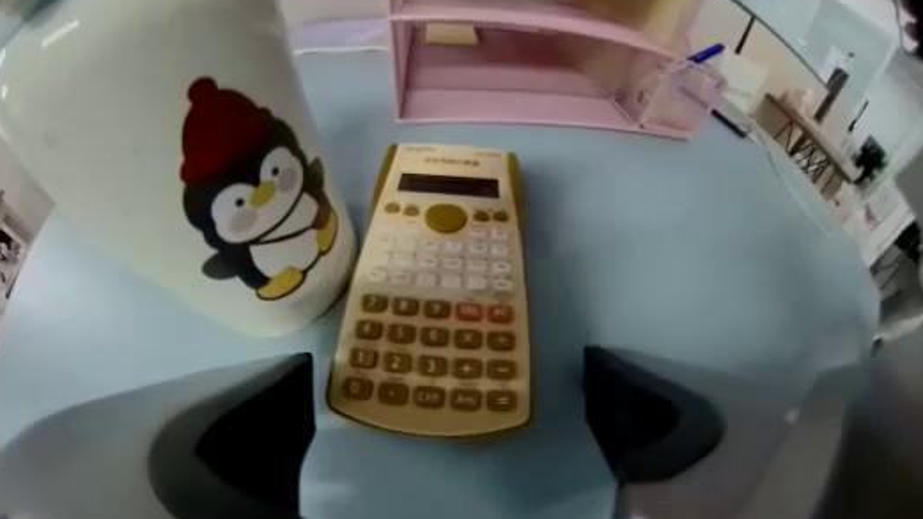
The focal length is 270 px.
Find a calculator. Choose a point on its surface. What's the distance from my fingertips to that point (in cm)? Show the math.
Where the fingertips would meet: at (467, 347), depth ≈ 11.0 cm
Calculator: at (434, 348), depth ≈ 8.6 cm
Forward = object depth - fingertip depth = 8.6 - 11.0 = -2.4 cm
Right of the fingertips ≈ -1.3 cm
Down from the fingertips ≈ -1.1 cm
Distance = √(forward² + right² + down²) = √((-2.4)² + (-1.3)² + (-1.1)²) = 2.9 cm
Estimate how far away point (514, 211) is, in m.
0.126
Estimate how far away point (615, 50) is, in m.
0.232
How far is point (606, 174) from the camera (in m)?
0.184
